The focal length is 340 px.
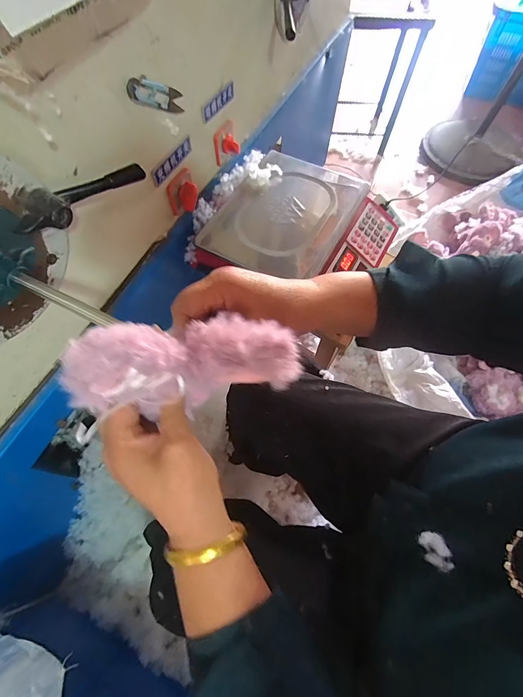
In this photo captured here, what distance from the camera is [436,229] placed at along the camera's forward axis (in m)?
1.314

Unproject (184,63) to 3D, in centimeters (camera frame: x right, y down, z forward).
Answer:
(-10.9, -40.3, 48.2)

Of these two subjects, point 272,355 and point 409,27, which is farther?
point 409,27

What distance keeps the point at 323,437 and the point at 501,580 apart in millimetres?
275

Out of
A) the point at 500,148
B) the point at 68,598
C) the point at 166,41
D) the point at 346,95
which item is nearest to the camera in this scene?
the point at 166,41

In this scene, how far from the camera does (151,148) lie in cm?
49.4

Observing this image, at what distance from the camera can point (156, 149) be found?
50.4cm

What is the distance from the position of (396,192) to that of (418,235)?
422 mm

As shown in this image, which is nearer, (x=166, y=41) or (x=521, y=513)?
(x=521, y=513)

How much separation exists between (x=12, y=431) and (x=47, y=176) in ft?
1.073

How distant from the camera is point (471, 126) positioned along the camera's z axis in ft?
4.913

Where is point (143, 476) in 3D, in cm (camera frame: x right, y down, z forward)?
(-8.5, 9.2, 24.4)

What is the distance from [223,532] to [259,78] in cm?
79.3

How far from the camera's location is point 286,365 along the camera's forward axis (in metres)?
0.210

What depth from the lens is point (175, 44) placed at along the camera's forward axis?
45.2 centimetres

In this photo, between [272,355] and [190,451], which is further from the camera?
[190,451]

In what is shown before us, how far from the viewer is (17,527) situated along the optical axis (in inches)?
21.80

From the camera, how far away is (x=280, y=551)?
1.495 ft

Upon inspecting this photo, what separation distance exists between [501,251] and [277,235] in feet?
2.956

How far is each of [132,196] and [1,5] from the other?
272 mm

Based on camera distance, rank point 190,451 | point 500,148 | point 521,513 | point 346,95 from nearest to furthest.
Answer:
1. point 521,513
2. point 190,451
3. point 500,148
4. point 346,95

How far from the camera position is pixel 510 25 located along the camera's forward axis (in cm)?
142.7

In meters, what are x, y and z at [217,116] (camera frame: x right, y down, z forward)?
(-0.077, -0.407, 0.600)
